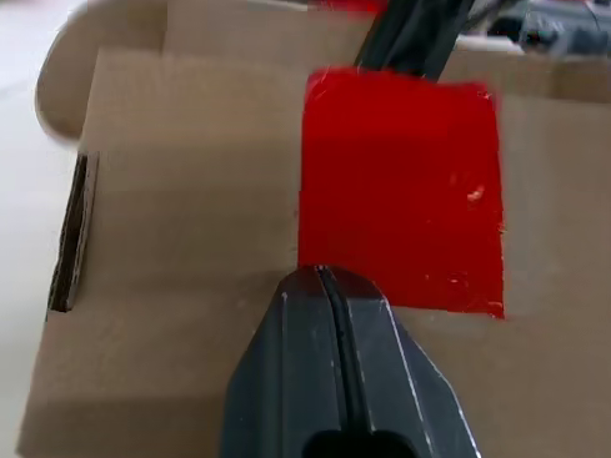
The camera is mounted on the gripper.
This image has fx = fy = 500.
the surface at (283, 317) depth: 6.8cm
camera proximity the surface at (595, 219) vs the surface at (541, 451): the surface at (541, 451)
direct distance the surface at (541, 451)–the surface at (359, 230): 5.5cm
